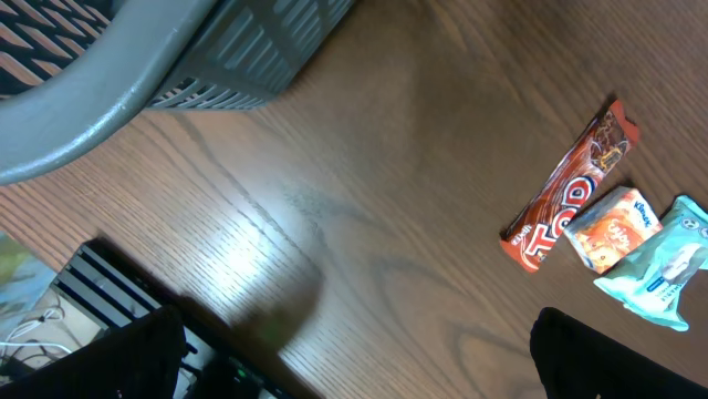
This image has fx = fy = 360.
Prompt: how far forward along the approach axis is the small orange packet at pixel (605, 233) relative to the finger tips
Measure in cm. Round it.
Response: 22

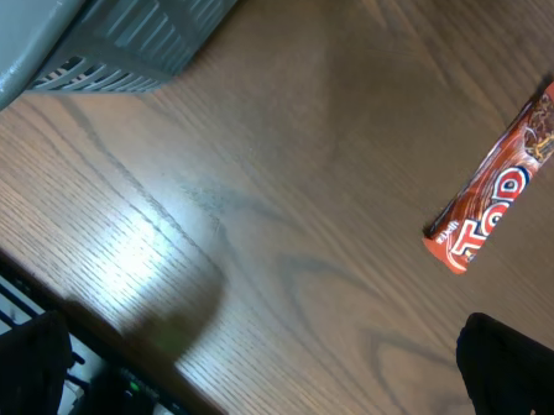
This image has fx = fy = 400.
Prompt: how far forward along the approach axis is the red-brown chocolate bar at pixel (544, 124) relative to the finger tips
Measure in cm. Round it.
Response: 27

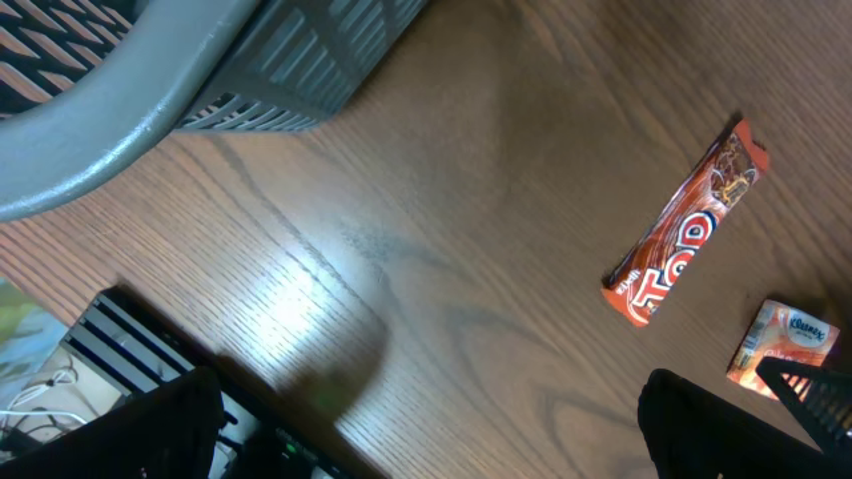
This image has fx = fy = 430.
Prompt: how far forward along the approach axis is the small orange packet at pixel (788, 334) relative to the finger tips
Measure in cm. Round it.
Response: 22

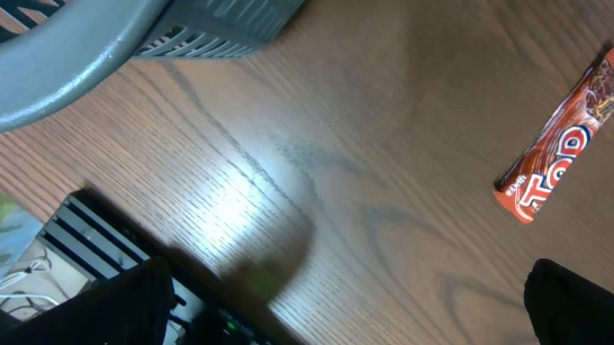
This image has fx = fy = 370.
Prompt: how far forward along the approach axis is the red-brown chocolate bar at pixel (604, 88) relative to the finger tips
Measure in cm. Round it.
Response: 27

